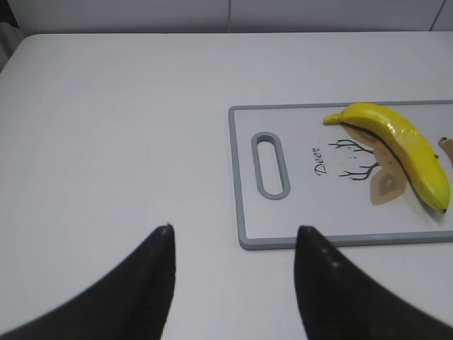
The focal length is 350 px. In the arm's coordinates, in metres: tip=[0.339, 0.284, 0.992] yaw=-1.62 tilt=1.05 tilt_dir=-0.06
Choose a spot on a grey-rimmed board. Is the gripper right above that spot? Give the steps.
Grey-rimmed board: pixel (348, 219)
Going straight down, the gripper lands: below the image
Error right in the image: about 0.139 m
Error up in the image: about 0.152 m
Image right, in the arm's axes = (cos(yaw), sin(yaw)) = (cos(-1.62), sin(-1.62)) = (-0.049, -0.999)
Image up, in the arm's axes = (-sin(yaw), cos(yaw)) = (0.999, -0.049)
Move = error right * image right + error up * image up = 0.139 * (-0.049, -0.999) + 0.152 * (0.999, -0.049) = (0.145, -0.146) m
Target = tip + move = (0.339, 0.284) + (0.145, -0.146) = (0.484, 0.138) m
Distance to move = sqrt(0.145^2 + (-0.146)^2) = 0.206 m
Lined up (within 0.02 m)? 0.206 >= 0.02, so no
